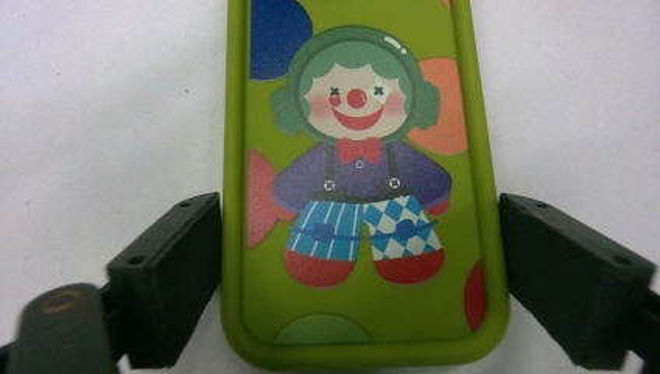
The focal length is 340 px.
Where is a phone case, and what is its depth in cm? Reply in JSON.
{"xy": [365, 278], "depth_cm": 8.6}
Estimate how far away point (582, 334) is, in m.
0.062
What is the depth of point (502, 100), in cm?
11.5
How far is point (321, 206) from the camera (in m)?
0.087
